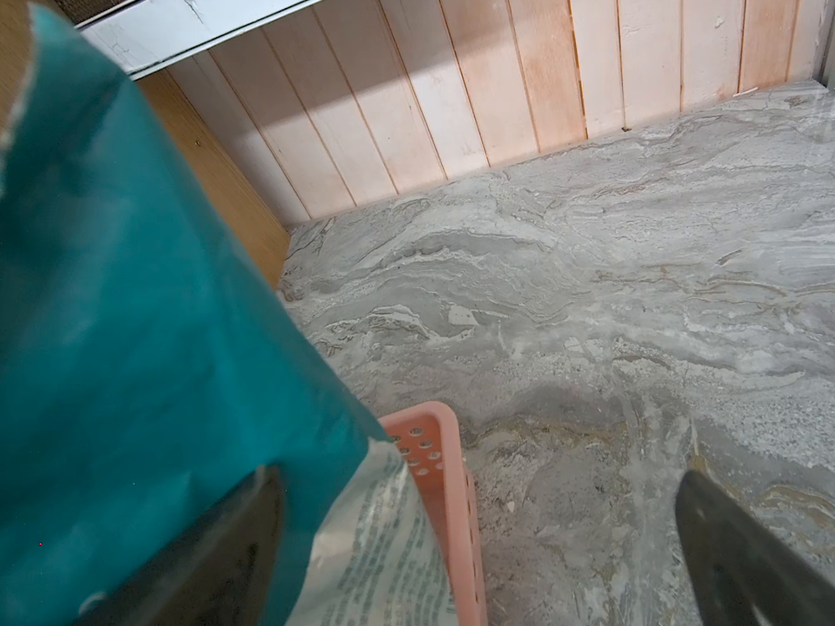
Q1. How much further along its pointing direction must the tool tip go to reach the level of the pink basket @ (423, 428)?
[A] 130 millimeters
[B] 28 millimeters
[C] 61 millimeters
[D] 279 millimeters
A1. A

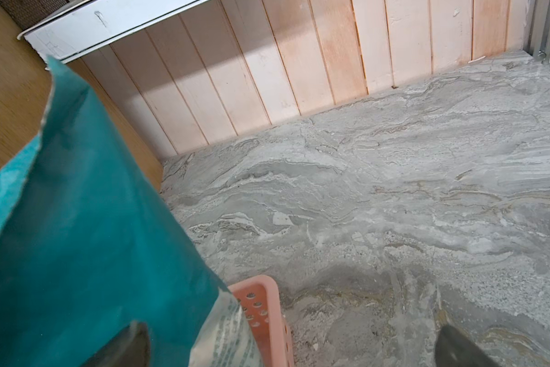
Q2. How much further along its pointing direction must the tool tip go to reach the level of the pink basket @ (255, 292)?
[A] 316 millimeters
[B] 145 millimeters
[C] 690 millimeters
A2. B

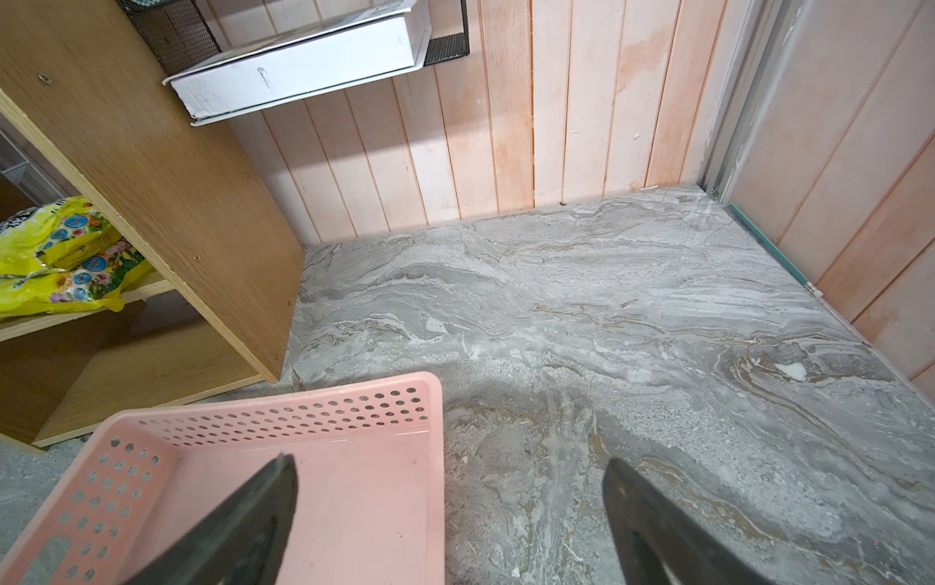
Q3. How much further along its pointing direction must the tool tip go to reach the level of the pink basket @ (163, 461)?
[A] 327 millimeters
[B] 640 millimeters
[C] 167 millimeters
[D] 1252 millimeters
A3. C

